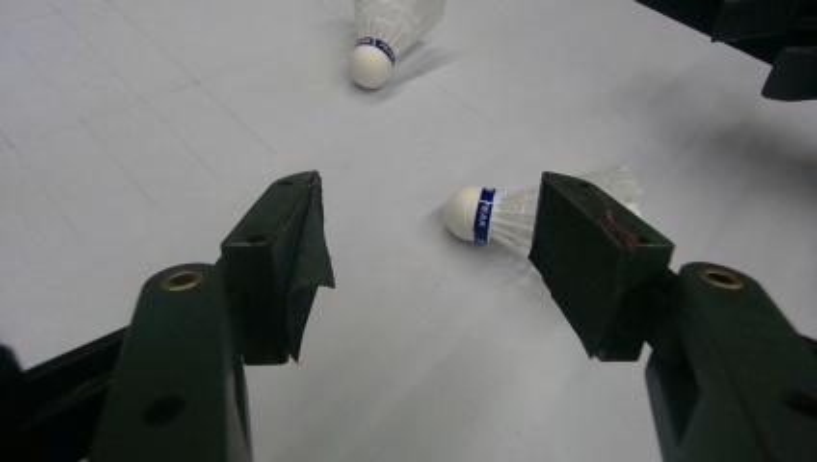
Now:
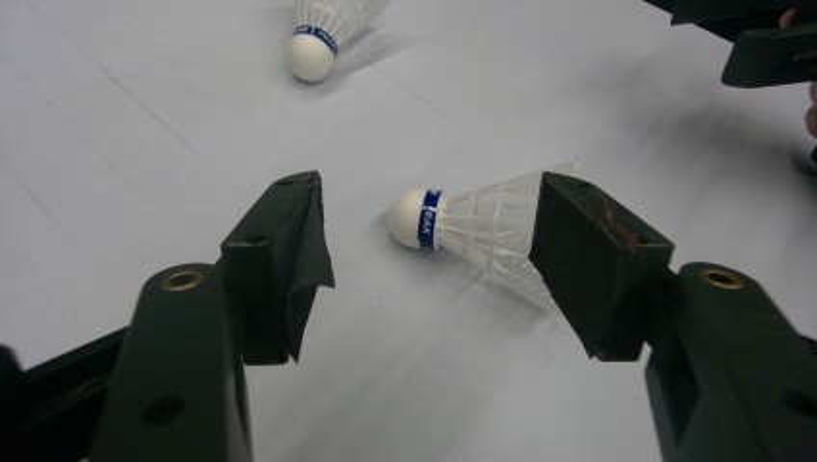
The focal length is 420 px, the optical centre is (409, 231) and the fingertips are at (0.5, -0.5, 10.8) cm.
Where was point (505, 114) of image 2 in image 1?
[548, 123]
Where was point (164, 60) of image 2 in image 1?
[239, 66]
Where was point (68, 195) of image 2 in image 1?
[162, 182]
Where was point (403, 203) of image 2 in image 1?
[460, 198]
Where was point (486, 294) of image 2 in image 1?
[532, 286]
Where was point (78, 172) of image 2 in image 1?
[169, 162]
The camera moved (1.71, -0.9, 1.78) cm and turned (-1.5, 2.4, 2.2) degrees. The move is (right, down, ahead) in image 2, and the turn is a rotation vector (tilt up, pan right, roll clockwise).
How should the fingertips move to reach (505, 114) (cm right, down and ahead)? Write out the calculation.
Match in image 1: (548, 123)
Lens distortion: small
Without the rotation = (548, 123) rotated by (1.5, -2.4, -2.2) degrees = (525, 108)
Disparity in x = 525 - 505 = 20 px
Pixels from centre = 525 - 409 = 116 px
Depth = (focal length · move right - pixels from centre · move ahead) / disparity = (420 · 1.71 - 116 · 1.78) / 20 = (718.2 - 206.48) / 20 = 511.72 / 20 = 25.6 cm
Right of the camera = (x - centre x) · depth / focal length = (505 - 409) · 25.6 / 420 = 5.9 cm
Down from the camera = (y - centre y) · depth / focal length = (114 - 231) · 25.6 / 420 = -7.1 cm
From the fingertips = (right, down, depth) - fingertips = (5.9, -7.1, 25.6) - (0.5, -0.5, 10.8) = (5.4, -6.6, 14.8) cm
Would closing now pinch that exact spot? no
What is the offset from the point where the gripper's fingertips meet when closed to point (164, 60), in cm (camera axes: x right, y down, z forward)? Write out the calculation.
Match in image 1: (239, 66)
Lens distortion: small
Without the rotation = (239, 66) rotated by (1.5, -2.4, -2.2) degrees = (210, 57)
Disparity in x = 210 - 164 = 46 px
Pixels from centre = 210 - 409 = -199 px
Depth = (focal length · move right - pixels from centre · move ahead) / disparity = (420 · 1.71 - (-199) · 1.78) / 46 = (718.2 - (-354.22)) / 46 = 1072.42 / 46 = 23.3 cm
Right of the camera ≈ -13.7 cm
Down from the camera ≈ -9.6 cm
From the fingertips = (right, down, depth) - fingertips = (-13.7, -9.6, 23.3) - (0.5, -0.5, 10.8) = (-14.2, -9.1, 12.5) cm
Would closing now pinch that exact spot? no
